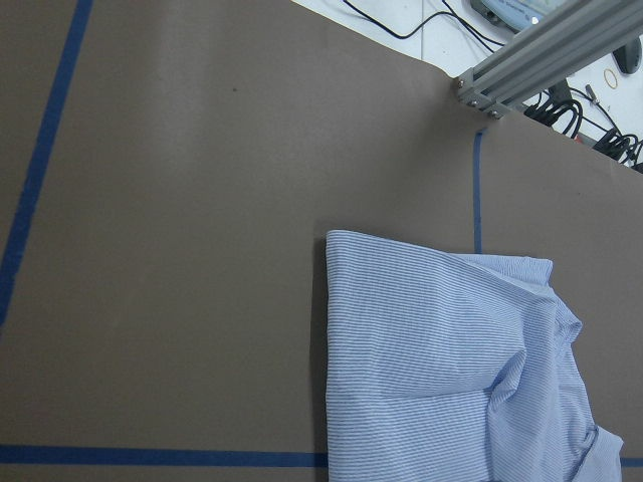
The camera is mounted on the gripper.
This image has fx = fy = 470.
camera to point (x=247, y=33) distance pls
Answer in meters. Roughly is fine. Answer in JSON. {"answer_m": 0.41}
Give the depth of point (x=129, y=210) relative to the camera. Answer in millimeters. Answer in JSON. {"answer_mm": 326}
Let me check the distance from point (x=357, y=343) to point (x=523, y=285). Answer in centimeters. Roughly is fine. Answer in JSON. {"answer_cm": 22}
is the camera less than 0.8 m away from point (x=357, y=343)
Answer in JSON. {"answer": true}
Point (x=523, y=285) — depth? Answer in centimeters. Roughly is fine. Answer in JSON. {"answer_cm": 50}
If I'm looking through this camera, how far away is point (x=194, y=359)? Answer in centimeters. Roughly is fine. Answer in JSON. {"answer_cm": 32}
